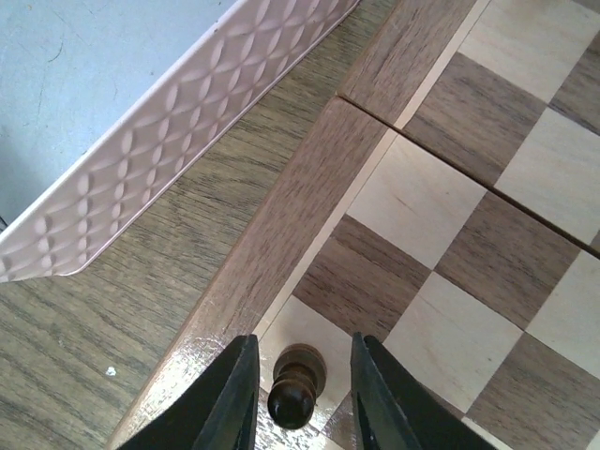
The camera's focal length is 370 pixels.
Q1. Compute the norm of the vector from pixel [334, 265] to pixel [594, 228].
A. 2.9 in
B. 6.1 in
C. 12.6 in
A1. A

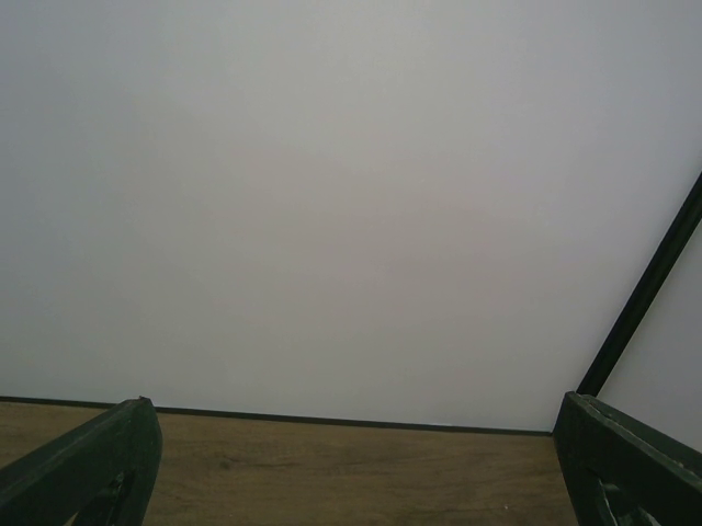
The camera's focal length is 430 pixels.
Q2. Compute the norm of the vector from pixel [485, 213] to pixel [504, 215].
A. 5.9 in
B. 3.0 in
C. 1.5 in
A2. C

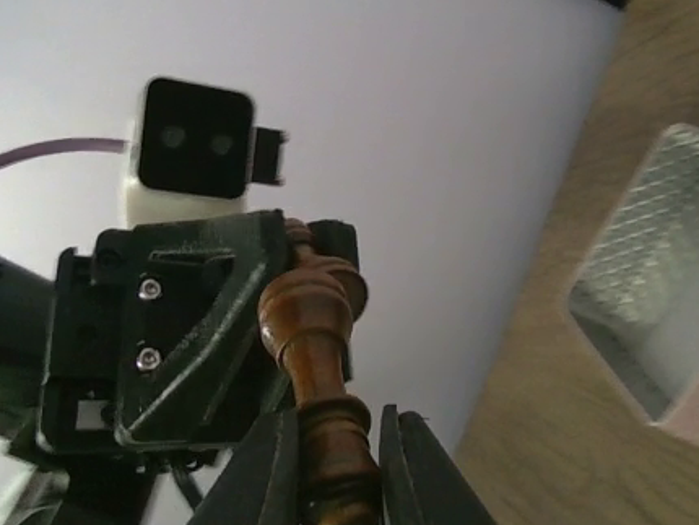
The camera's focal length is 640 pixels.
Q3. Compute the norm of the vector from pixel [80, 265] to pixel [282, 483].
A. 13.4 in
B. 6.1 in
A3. B

